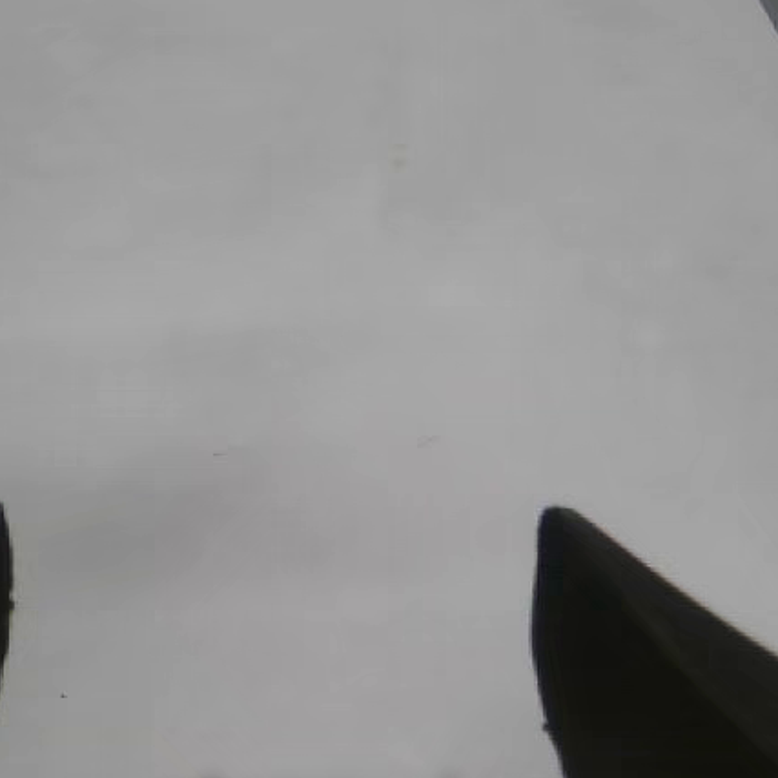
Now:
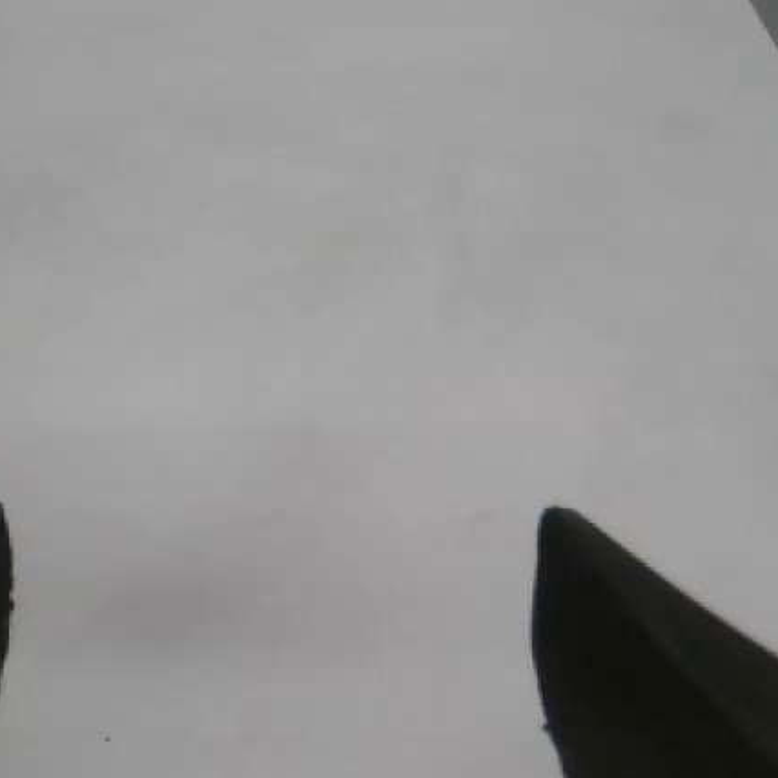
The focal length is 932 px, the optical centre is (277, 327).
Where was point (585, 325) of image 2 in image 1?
[522, 224]
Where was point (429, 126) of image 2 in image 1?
[352, 22]
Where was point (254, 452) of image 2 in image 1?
[193, 384]
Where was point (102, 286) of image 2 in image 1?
[20, 220]
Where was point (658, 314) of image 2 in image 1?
[595, 207]
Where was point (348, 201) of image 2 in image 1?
[273, 109]
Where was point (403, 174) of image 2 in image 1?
[328, 75]
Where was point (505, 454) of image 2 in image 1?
[448, 364]
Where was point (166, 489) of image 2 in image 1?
[105, 429]
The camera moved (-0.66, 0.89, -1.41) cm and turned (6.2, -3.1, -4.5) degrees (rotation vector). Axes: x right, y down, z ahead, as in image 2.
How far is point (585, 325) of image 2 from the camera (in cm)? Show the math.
Same point in image 1: (522, 224)
Lens distortion: small
With the camera's turn undone = (522, 224) rotated by (-6.2, 3.1, 4.5) degrees = (579, 346)
Parallax in y = 346 - 325 = 21 px
Pixels from centre = 346 - 327 = 19 px
Depth = (focal length * move down - pixels from centre * move ahead) / parallax = (932 * 0.89 - 19 * (-1.41)) / 21 = (829.48 - (-26.79)) / 21 = 856.27 / 21 = 40.8 cm
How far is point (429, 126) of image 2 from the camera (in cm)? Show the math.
Same point in image 1: (352, 22)
Lens distortion: small
With the camera's turn undone = (352, 22) rotated by (-6.2, 3.1, 4.5) degrees = (419, 137)
Parallax in y = 137 - 126 = 11 px
Pixels from centre = 137 - 327 = -190 px
Depth = (focal length * move down - pixels from centre * move ahead) / parallax = (932 * 0.89 - (-190) * (-1.41)) / 11 = (829.48 - 267.9) / 11 = 561.58 / 11 = 51.1 cm
